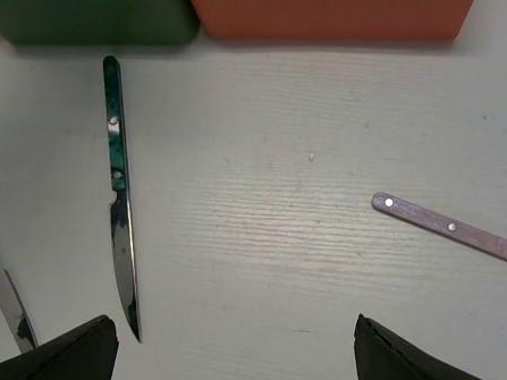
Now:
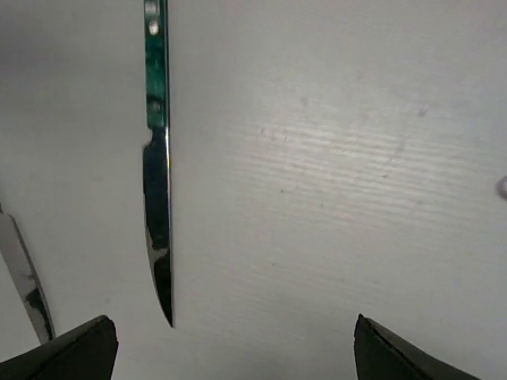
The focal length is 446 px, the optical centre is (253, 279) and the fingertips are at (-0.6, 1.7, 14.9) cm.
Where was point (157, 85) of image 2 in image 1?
[118, 160]
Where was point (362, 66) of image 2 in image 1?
[264, 132]
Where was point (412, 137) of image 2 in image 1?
[306, 176]
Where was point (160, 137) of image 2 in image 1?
[122, 196]
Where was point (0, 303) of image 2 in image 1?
out of view
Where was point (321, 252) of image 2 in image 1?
[251, 267]
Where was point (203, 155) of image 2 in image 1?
[155, 206]
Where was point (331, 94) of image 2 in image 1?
[245, 153]
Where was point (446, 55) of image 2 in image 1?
[321, 119]
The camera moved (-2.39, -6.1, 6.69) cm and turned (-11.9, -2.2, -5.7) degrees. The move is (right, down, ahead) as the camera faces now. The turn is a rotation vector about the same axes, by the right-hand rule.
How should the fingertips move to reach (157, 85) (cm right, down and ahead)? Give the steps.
Match in image 1: (118, 160)
Lens distortion: small
Without the rotation = (118, 160) rotated by (11.9, 2.2, 5.7) degrees = (144, 42)
Parallax in y = 42 - 85 = -43 px
Pixels from centre = 42 - 279 = -237 px
Depth = (focal length * move down - pixels from centre * move ahead) / parallax = (446 * (-6.1) - (-237) * 6.69) / (-43) = (-2720.6 - (-1585.53)) / (-43) = -1135.07 / (-43) = 26.4 cm
Right of the camera = (x - centre x) * depth / focal length = (157 - 253) * 26.4 / 446 = -5.7 cm
Down from the camera = (y - centre y) * depth / focal length = (85 - 279) * 26.4 / 446 = -11.5 cm
From the fingertips = (right, down, depth) - fingertips = (-5.7, -11.5, 26.4) - (-0.6, 1.7, 14.9) = (-5.1, -13.2, 11.5) cm
Between the fingers? no
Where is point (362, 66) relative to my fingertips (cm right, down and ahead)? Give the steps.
Match in image 1: (264, 132)
Lens distortion: small
Without the rotation = (264, 132) rotated by (11.9, 2.2, 5.7) degrees = (304, 23)
Parallax in x = 304 - 362 = -58 px
Pixels from centre = 304 - 253 = 51 px
Depth = (focal length * move right - pixels from centre * move ahead) / parallax = (446 * (-2.39) - 51 * 6.69) / (-58) = (-1065.94 - 341.19) / (-58) = -1407.13 / (-58) = 24.3 cm
Right of the camera = (x - centre x) * depth / focal length = (362 - 253) * 24.3 / 446 = 5.9 cm
Down from the camera = (y - centre y) * depth / focal length = (66 - 279) * 24.3 / 446 = -11.6 cm
From the fingertips = (right, down, depth) - fingertips = (5.9, -11.6, 24.3) - (-0.6, 1.7, 14.9) = (6.5, -13.3, 9.4) cm
Between the fingers? no
